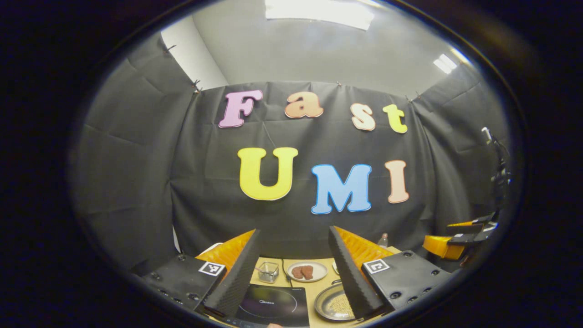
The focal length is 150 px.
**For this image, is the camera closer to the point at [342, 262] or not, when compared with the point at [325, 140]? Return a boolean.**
true

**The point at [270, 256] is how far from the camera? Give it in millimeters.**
745 millimeters

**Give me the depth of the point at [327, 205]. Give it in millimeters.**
791 millimeters

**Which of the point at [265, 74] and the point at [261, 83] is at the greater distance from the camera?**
the point at [265, 74]

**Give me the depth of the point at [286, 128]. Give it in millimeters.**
924 millimeters

